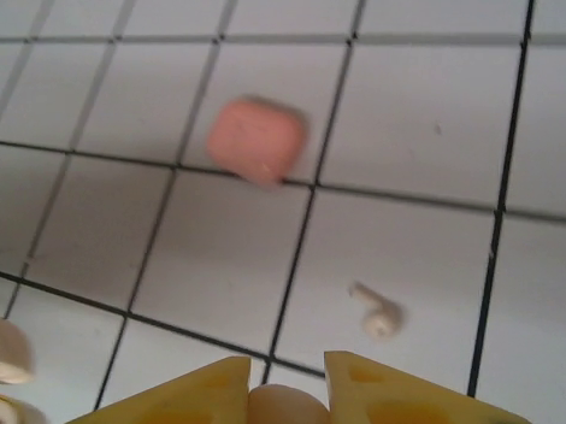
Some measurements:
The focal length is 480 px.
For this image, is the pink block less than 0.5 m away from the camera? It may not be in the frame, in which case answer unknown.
Yes
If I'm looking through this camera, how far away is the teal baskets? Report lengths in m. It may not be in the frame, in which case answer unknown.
unknown
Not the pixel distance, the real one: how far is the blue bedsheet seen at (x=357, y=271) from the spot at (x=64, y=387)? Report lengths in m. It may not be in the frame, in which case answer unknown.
unknown
